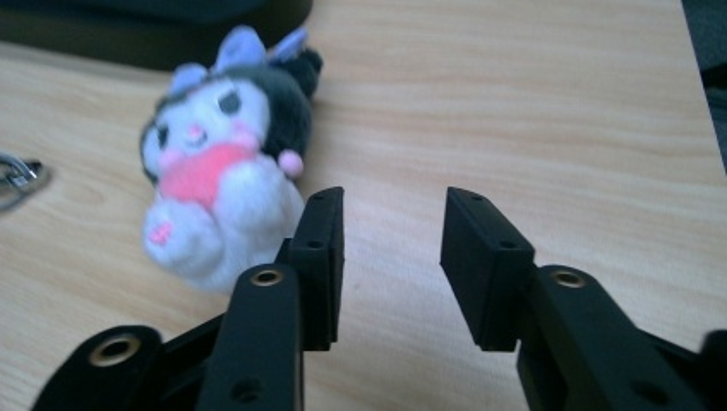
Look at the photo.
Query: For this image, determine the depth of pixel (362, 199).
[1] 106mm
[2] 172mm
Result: 2
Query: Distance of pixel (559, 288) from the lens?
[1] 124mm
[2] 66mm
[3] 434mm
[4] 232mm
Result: 2
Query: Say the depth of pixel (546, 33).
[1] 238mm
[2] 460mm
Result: 1
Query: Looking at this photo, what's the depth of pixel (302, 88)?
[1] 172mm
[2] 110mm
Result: 1
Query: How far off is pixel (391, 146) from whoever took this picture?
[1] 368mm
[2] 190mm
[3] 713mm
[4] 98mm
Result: 2
